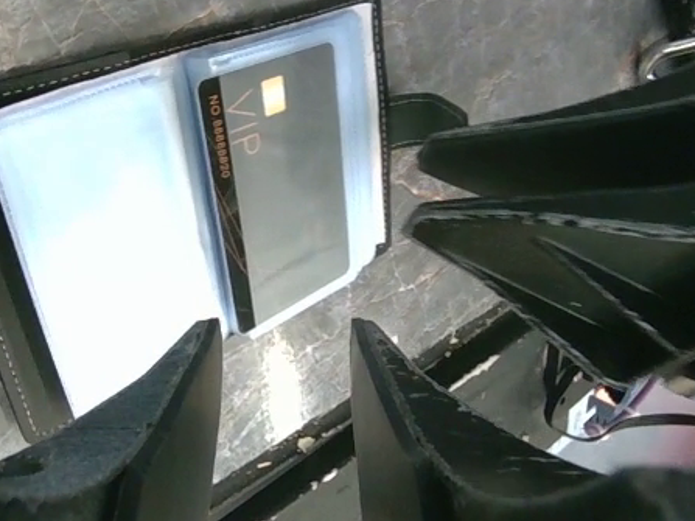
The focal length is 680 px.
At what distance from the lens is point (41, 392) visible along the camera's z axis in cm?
18.5

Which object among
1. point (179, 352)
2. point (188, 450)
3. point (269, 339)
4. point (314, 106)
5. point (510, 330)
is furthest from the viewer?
point (510, 330)

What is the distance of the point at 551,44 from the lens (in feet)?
1.07

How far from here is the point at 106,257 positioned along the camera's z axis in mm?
186

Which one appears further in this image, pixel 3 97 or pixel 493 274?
pixel 493 274

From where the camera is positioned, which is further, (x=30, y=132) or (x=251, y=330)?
(x=251, y=330)

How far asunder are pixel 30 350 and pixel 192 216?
5.9 cm

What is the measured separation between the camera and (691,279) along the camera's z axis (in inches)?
7.52

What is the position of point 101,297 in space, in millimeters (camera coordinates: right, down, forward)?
(-71, 11, 189)

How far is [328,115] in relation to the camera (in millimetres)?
226

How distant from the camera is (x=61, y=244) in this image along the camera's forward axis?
0.17 metres

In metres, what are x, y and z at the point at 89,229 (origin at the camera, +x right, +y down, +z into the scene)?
(-0.071, -0.008, 0.180)

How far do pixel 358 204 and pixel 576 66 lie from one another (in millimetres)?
166

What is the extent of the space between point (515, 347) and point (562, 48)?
0.17m

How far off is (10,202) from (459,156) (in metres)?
0.13

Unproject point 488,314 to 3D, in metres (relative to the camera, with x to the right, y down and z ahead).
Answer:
(0.075, 0.029, 0.370)

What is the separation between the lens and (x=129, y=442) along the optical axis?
0.262 ft

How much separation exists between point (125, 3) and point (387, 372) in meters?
0.13

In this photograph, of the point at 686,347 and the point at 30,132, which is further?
the point at 686,347

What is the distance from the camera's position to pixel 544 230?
0.620ft

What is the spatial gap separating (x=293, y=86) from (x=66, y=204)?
0.256 ft

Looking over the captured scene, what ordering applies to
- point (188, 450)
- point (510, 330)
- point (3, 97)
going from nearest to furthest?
point (188, 450), point (3, 97), point (510, 330)

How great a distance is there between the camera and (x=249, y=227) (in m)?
0.21
